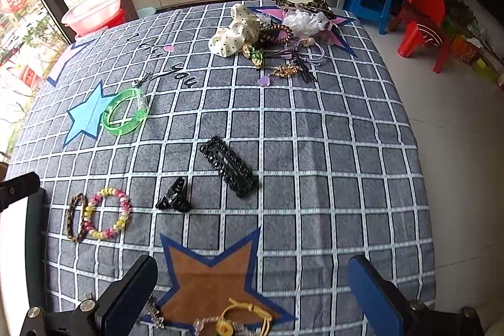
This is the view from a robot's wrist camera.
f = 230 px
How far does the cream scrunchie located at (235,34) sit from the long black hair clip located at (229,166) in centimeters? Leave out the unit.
20.2

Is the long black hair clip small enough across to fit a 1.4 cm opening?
nope

